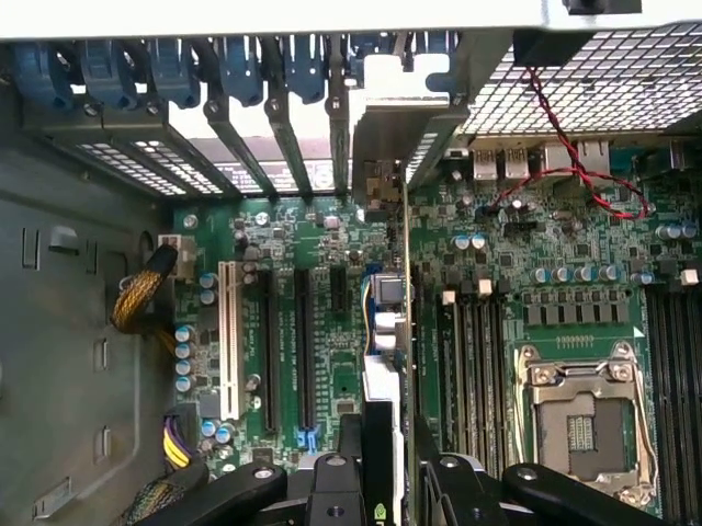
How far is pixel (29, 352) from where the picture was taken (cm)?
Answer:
The depth is 14.5 centimetres.
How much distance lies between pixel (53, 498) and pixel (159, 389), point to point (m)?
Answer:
Roughly 0.085 metres in a straight line.
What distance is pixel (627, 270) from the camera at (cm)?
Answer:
It's 25.3 centimetres away.
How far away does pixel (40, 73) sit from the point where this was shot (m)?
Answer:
The depth is 0.129 metres.
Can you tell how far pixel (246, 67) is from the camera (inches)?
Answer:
About 5.1 inches from the camera.
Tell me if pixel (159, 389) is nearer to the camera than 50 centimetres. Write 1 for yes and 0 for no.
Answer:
1
